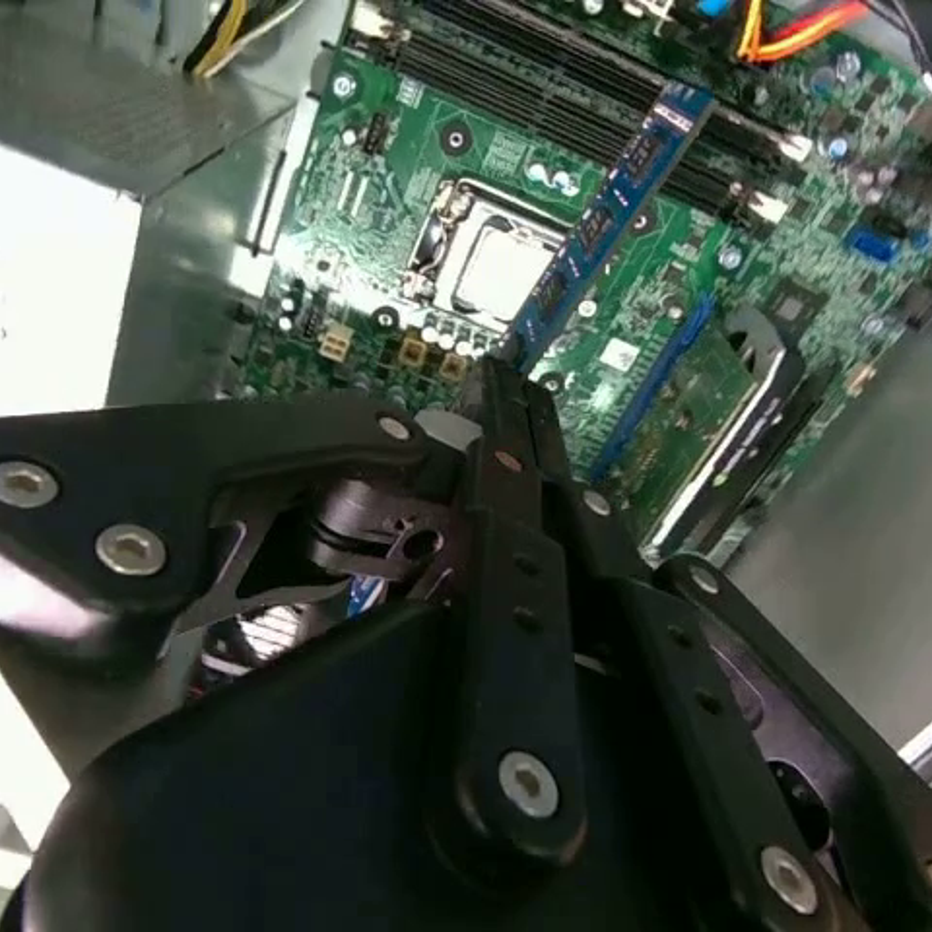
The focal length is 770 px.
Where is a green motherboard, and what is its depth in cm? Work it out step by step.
Position in the image: (461, 150)
Edges: (307, 152), (892, 344)
Size in pixels = sqrt((892 - 307)**2 + (344 - 152)**2) = 616 px
True size ~ 24.3 cm
Depth = focal length * true size / size in pixels = 770 * 24.3 / 616 = 30.4 cm
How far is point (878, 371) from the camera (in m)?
0.318
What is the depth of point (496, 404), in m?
0.151
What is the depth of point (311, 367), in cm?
32.8
